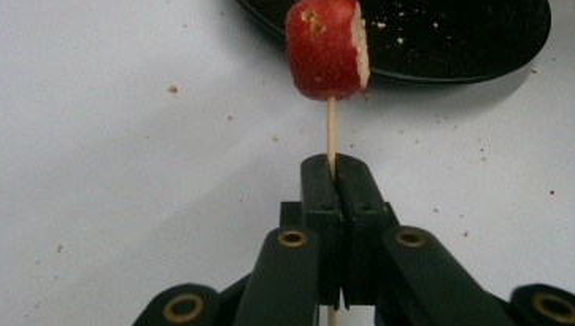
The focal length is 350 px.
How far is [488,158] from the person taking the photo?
167 millimetres

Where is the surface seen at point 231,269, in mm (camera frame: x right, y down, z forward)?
(-21, 39, 127)

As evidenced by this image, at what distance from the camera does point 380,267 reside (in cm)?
7.0

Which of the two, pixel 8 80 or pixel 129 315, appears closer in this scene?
pixel 129 315

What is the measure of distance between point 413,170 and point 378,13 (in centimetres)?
10.4

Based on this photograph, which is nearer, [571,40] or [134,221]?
[134,221]

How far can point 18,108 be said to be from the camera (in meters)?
0.154

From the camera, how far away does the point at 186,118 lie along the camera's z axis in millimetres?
160

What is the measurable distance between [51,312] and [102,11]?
15.5cm

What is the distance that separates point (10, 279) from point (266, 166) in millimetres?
98

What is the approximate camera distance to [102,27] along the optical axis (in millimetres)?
185

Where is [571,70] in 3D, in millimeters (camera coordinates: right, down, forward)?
(179, -58, 212)

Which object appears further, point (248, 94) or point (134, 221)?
point (248, 94)

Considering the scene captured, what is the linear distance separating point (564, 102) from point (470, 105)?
63mm

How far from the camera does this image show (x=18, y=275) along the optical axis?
119 mm

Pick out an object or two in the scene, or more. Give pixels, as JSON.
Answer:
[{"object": "thin wooden skewer", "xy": [329, 135]}]

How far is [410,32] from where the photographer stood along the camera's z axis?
197mm

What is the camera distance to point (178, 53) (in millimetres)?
182
